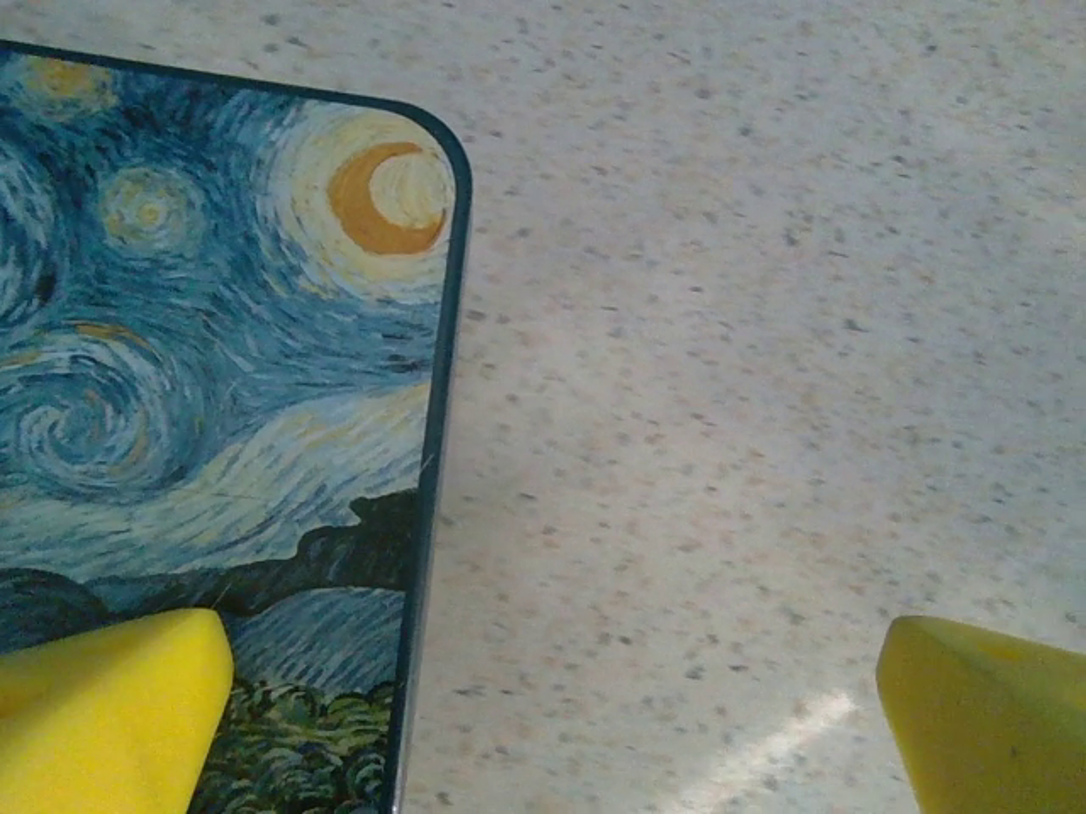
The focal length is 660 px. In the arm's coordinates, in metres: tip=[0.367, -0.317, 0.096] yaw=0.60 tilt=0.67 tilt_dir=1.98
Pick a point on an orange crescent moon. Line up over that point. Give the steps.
Orange crescent moon: at (367, 228)
Spot straight below the gripper: (505, 594)
Gap right in the image ≈ -0.029 m
Gap up in the image ≈ 0.064 m
Image right, in the arm's axes = (cos(yaw), sin(yaw)) = (cos(0.60), sin(0.60)) = (0.825, 0.565)
Image up, in the arm's axes = (-sin(yaw), cos(yaw)) = (-0.565, 0.825)
Move = gap right × image right + gap up × image up = -0.029 × (0.825, 0.565) + 0.064 × (-0.565, 0.825) = (-0.060, 0.036) m
Goal = tip + move = (0.367, -0.317) + (-0.060, 0.036) = (0.307, -0.281) m
Distance to move = √((-0.060)² + 0.036²) = 0.070 m
Lined up before moving (within 0.02 m)? 0.070 ≥ 0.02, so no
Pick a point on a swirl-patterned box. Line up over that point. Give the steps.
Swirl-patterned box: at (231, 253)
Spot straight below the gripper: (505, 594)
Gap right in the image ≈ -0.050 m
Gap up in the image ≈ 0.058 m
Image right, in the arm's axes = (cos(yaw), sin(yaw)) = (cos(0.60), sin(0.60)) = (0.825, 0.565)
Image up, in the arm's axes = (-sin(yaw), cos(yaw)) = (-0.565, 0.825)
Move = gap right × image right + gap up × image up = -0.050 × (0.825, 0.565) + 0.058 × (-0.565, 0.825) = (-0.074, 0.020) m
Goal = tip + move = (0.367, -0.317) + (-0.074, 0.020) = (0.293, -0.297) m
Distance to move = √((-0.074)² + 0.020²) = 0.077 m
Lined up before moving (within 0.02 m)? 0.077 ≥ 0.02, so no
